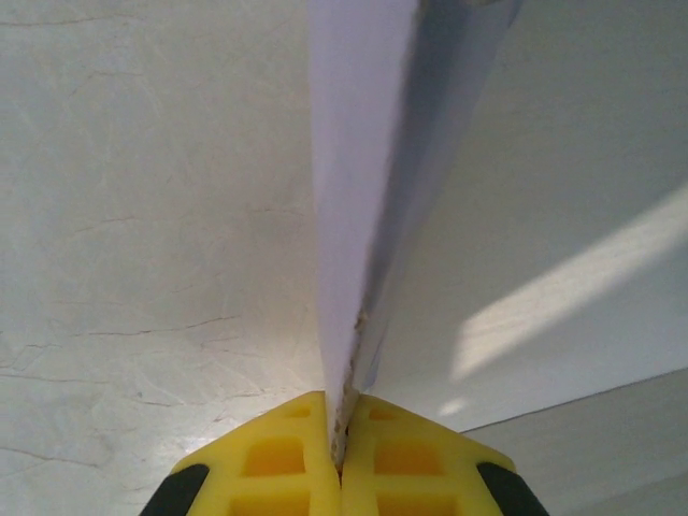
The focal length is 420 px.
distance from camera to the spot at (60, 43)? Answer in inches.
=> 4.6
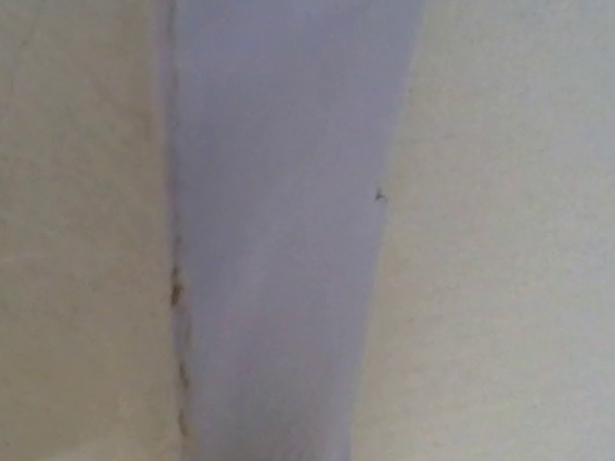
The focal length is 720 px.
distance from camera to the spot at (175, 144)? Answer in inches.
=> 4.1
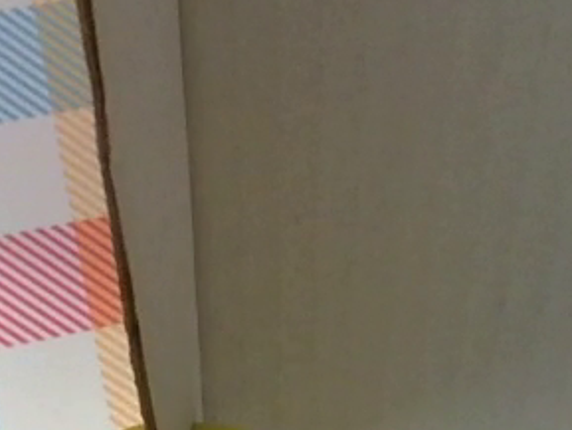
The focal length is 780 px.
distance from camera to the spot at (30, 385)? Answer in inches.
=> 23.6
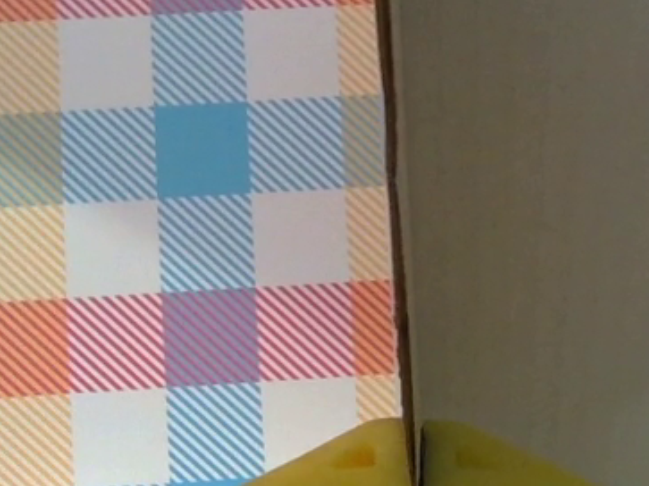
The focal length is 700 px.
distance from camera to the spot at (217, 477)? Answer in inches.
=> 26.6
